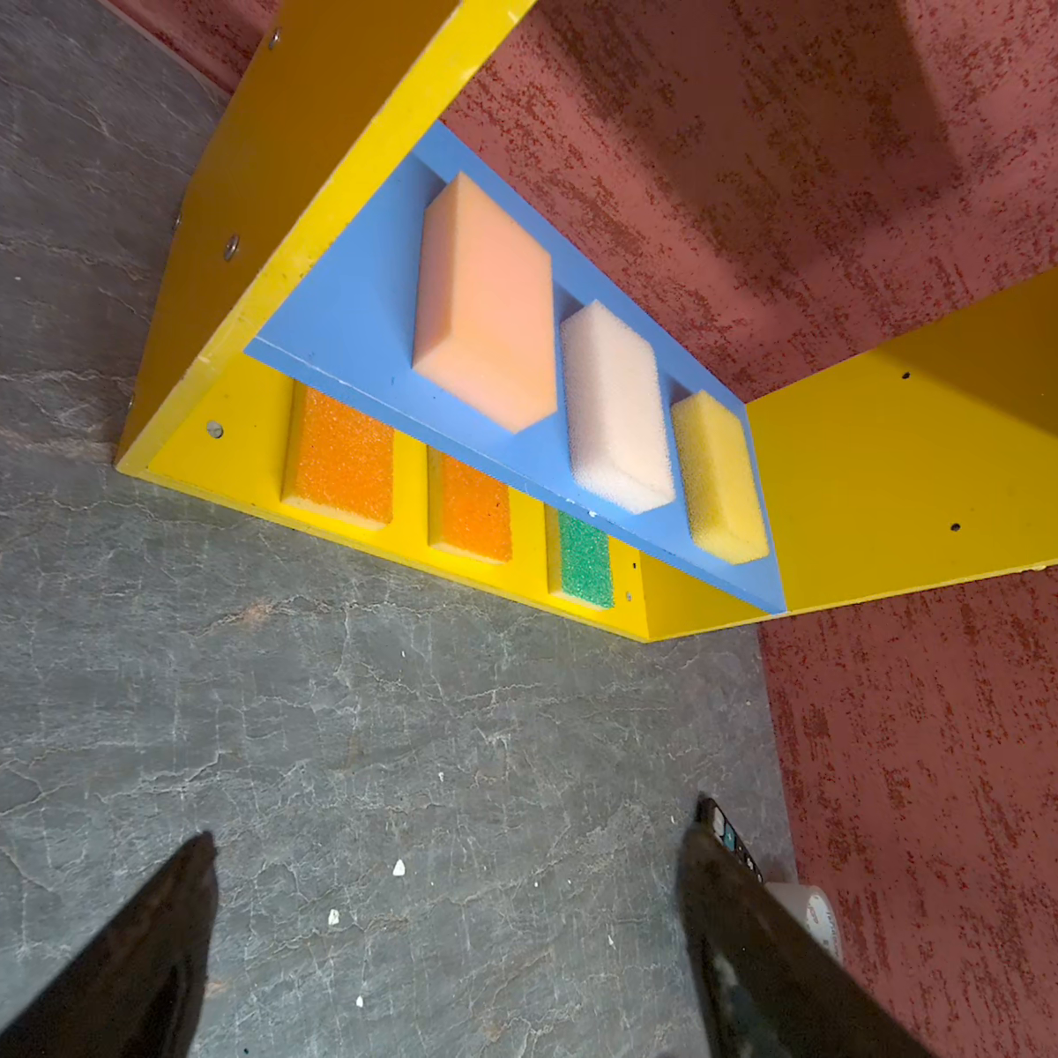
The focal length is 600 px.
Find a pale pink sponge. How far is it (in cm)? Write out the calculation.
Location: (486, 270)
Endpoints: (477, 187), (487, 416)
Span in pixels = √((487 - 477)² + (416 - 187)²) = 229 px
Physical span ≈ 11.0 cm
Distance = focal length · physical span / span in pixels = 600 · 11.0 / 229 = 28.8 cm
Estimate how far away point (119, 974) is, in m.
0.068
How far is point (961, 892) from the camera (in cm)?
64.7
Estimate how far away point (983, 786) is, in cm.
65.8
